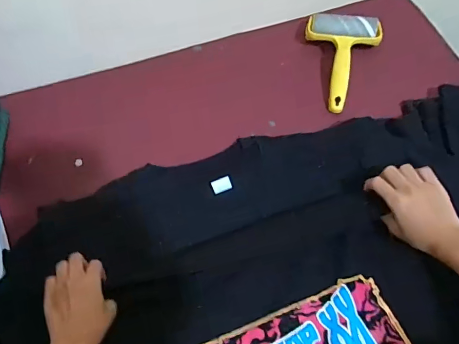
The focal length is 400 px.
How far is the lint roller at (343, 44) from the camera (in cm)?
63.5
